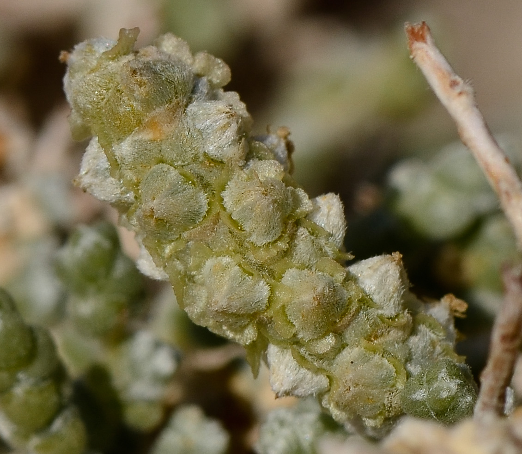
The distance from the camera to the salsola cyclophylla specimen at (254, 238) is 3.6 cm.
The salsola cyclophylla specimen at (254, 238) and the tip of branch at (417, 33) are 0.9 cm apart.
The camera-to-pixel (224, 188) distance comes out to 3.6 cm.
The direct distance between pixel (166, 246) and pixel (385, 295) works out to 0.7 cm.
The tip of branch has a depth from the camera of 3.8 cm.
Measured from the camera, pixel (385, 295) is 3.7 cm away.
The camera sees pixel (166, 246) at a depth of 3.7 cm.
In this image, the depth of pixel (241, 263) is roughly 3.6 cm.
